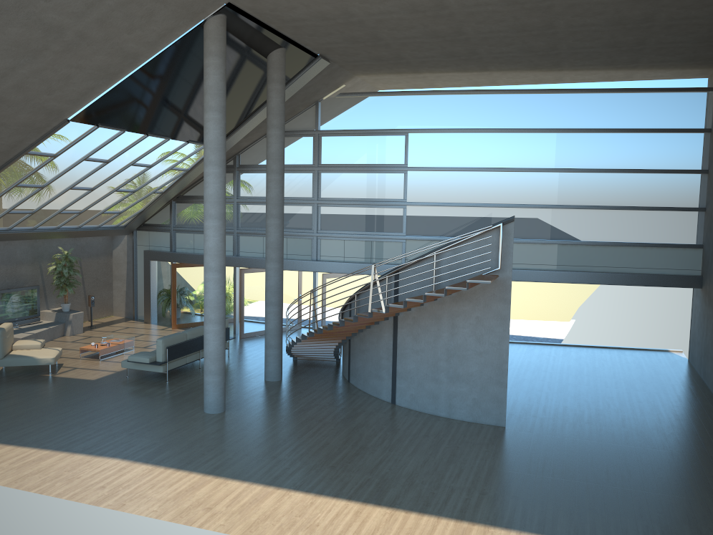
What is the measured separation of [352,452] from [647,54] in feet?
34.2

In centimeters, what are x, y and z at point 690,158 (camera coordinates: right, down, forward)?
(801, -261, 1518)

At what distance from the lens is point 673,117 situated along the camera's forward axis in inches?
596

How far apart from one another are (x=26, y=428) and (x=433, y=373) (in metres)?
6.91

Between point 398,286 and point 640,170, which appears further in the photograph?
point 640,170

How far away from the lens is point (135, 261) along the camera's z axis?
20351 millimetres

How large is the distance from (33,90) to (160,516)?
7.23 meters

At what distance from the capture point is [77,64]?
34.1 feet

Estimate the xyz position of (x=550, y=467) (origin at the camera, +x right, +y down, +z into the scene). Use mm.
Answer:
(2838, 2921, 9279)

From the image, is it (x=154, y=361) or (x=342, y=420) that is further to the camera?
(x=154, y=361)

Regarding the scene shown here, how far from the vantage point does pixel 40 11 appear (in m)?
8.78

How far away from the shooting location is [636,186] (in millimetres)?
15399

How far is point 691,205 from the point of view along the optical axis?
15.2m

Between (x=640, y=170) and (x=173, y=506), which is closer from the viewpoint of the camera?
(x=173, y=506)

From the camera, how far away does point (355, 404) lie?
39.6 feet

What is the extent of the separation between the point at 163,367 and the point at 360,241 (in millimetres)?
6135

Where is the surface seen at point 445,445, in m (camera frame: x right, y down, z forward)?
(1.41, 2.82, 10.07)

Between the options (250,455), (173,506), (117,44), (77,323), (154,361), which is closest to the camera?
(173,506)

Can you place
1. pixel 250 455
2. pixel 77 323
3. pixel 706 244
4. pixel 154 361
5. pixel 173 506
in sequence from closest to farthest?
pixel 173 506, pixel 250 455, pixel 154 361, pixel 706 244, pixel 77 323

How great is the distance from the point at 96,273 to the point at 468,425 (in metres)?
13.9

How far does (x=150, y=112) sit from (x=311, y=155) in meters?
5.08

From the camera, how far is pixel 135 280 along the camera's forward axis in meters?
20.4

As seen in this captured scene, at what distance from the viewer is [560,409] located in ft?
39.4
